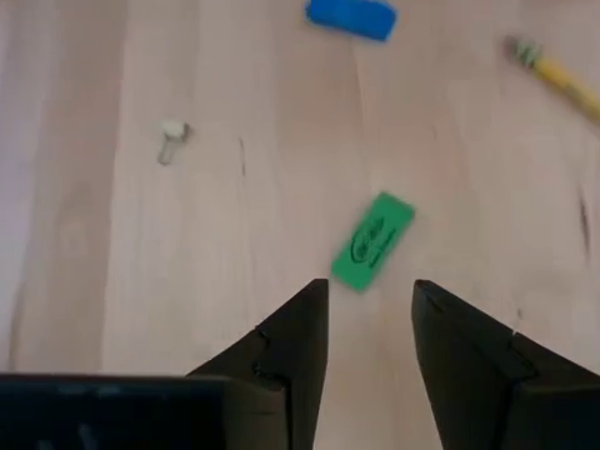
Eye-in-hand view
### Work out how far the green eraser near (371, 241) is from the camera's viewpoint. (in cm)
That's 19.1 cm.

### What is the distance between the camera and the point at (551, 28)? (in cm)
Close to 20.7 cm.

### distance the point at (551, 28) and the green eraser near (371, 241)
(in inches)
It's about 6.1 in.

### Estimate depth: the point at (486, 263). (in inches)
Its depth is about 7.2 in.

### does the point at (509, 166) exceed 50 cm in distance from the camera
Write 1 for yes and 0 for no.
0

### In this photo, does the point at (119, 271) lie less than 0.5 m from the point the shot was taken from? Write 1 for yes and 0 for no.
1

